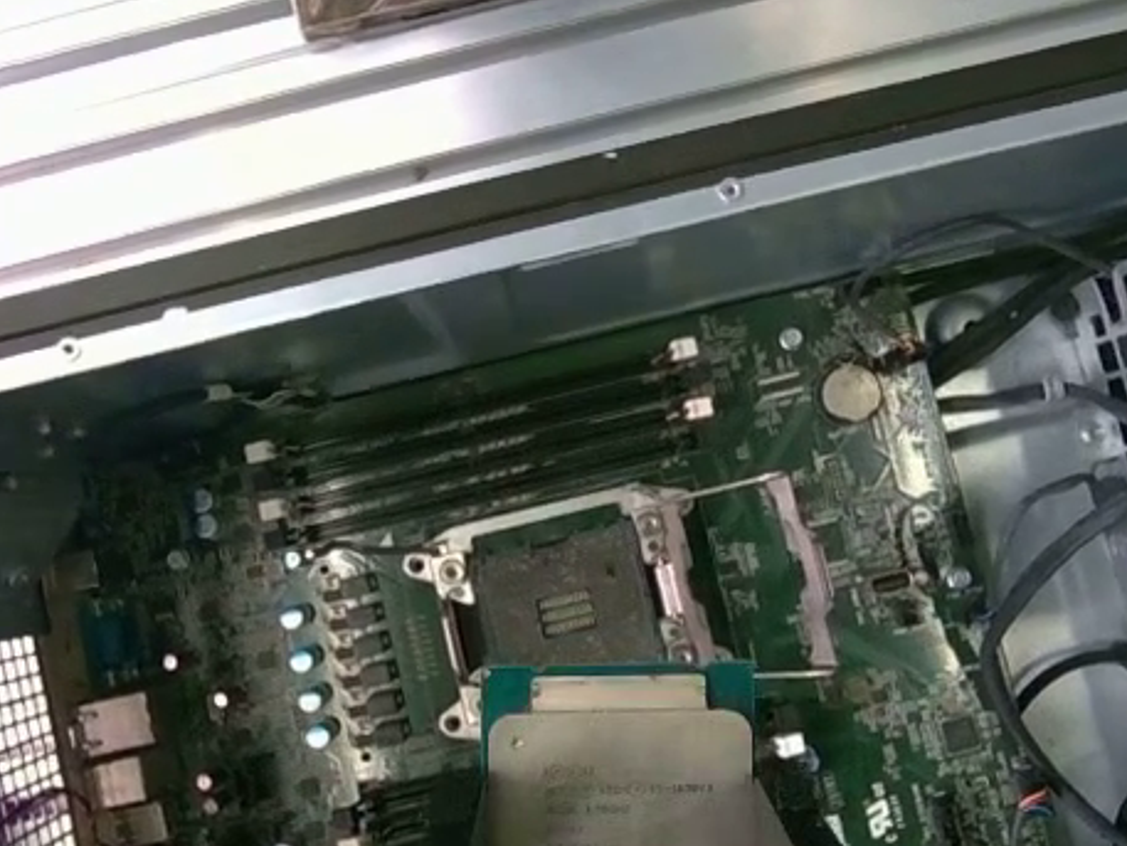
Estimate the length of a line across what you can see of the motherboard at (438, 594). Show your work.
Actual span ≈ 30.7 cm
Opposite edges: (80, 589), (980, 602)
Span in pixels = √((980 - 80)² + (602 - 589)²) = 900 px
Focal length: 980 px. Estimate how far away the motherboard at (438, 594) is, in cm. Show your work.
Depth = focal length · actual span / span in pixels = 980 · 30.7 / 900 = 33.4 cm
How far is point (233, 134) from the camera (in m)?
0.38
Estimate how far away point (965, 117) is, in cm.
19.8
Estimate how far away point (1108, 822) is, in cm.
31.5
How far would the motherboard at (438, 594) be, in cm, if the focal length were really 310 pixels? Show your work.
Depth = focal length · actual span / span in pixels = 310 · 30.7 / 900 = 10.6 cm
